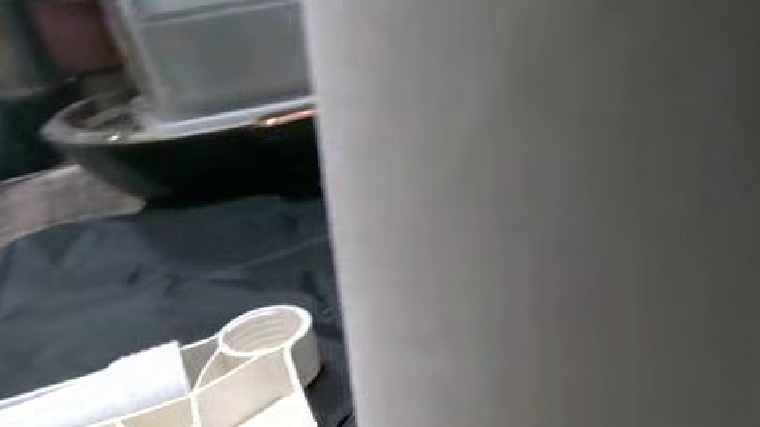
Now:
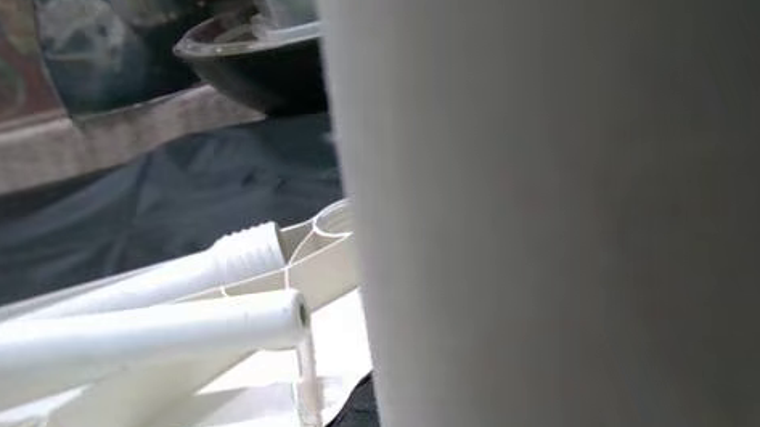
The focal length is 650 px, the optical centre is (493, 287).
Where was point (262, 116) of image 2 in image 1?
[141, 205]
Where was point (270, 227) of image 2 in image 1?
[173, 346]
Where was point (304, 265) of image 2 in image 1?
[212, 390]
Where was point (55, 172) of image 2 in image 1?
out of view
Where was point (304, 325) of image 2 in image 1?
out of view
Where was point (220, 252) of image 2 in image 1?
[116, 377]
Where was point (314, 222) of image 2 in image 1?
[219, 338]
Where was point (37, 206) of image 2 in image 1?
out of view
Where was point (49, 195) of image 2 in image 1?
out of view
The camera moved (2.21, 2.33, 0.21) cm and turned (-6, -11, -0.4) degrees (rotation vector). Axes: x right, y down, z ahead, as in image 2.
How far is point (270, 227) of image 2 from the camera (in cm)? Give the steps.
In image 1: (173, 346)
Lens distortion: small
With the camera's turn undone = (173, 346) rotated by (6, 11, 0.4) degrees = (317, 274)
Parallax in x = 317 - 270 = 47 px
Pixels from centre = 317 - 493 = -176 px
Depth = (focal length * move right - pixels from centre * move ahead) / parallax = (650 * 2.21 - (-176) * 0.21) / 47 = (1436.5 - (-36.96)) / 47 = 1473.46 / 47 = 31.4 cm
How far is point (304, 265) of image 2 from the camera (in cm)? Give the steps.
In image 1: (212, 390)
Lens distortion: small
With the camera's turn undone = (212, 390) rotated by (6, 11, 0.4) degrees = (352, 315)
Parallax in y = 315 - 265 = 50 px
Pixels from centre = 315 - 287 = 28 px
Depth = (focal length * move down - pixels from centre * move ahead) / parallax = (650 * 2.33 - 28 * 0.21) / 50 = (1514.5 - 5.88) / 50 = 1508.62 / 50 = 30.2 cm
